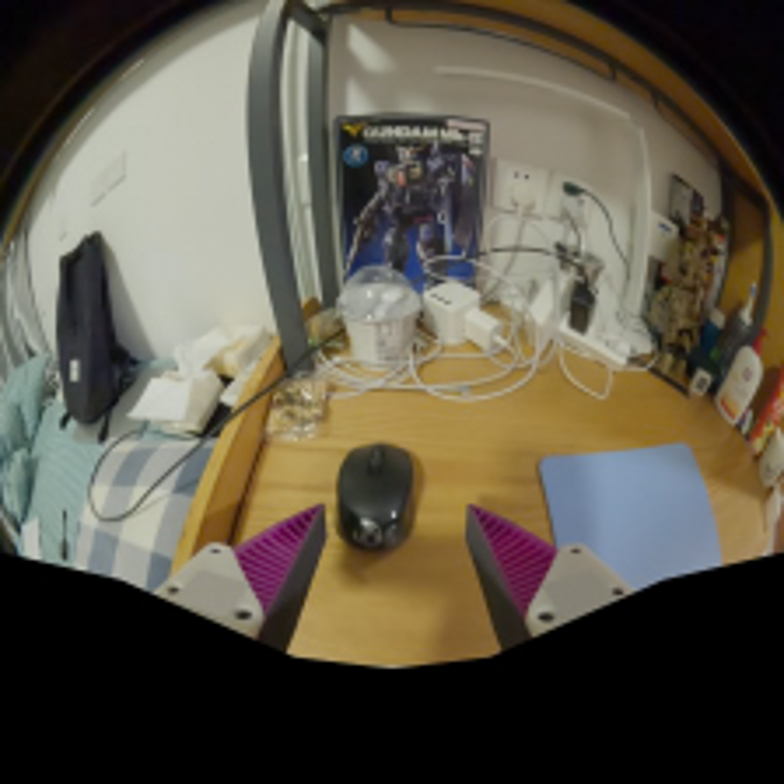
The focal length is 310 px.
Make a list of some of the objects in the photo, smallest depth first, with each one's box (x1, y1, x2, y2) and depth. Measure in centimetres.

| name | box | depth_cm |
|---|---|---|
| black computer mouse | [336, 444, 413, 550] | 22.7 |
| Gundam model box | [336, 116, 490, 290] | 32.7 |
| white wall socket | [494, 158, 550, 214] | 36.2 |
| white power adapter | [511, 178, 536, 214] | 36.9 |
| white wall socket | [546, 172, 595, 228] | 37.1 |
| white power adapter | [466, 308, 508, 354] | 37.2 |
| white power adapter | [424, 280, 480, 346] | 37.5 |
| white power strip | [560, 315, 626, 371] | 37.7 |

